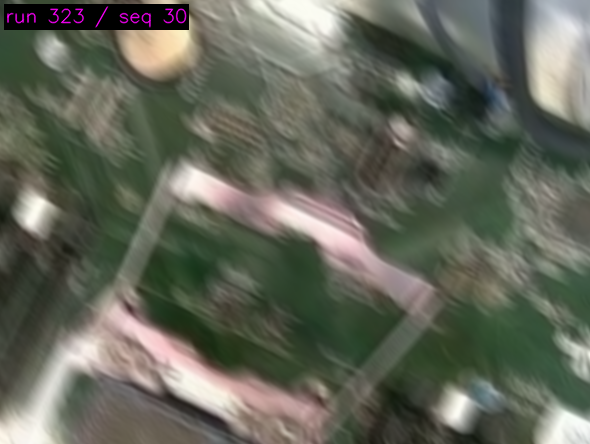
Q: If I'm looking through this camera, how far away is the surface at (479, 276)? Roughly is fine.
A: about 22cm
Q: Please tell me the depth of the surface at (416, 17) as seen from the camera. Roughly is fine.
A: about 24cm
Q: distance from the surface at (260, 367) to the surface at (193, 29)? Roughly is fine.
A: about 9cm
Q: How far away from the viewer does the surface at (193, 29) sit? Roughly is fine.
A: about 21cm
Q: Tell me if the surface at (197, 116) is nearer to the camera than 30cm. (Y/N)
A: Y
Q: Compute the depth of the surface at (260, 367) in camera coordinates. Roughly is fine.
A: about 22cm
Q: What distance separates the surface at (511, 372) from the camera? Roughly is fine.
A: about 23cm
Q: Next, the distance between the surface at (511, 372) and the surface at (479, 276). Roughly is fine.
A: about 3cm
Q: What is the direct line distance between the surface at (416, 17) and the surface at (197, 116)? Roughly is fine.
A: about 7cm
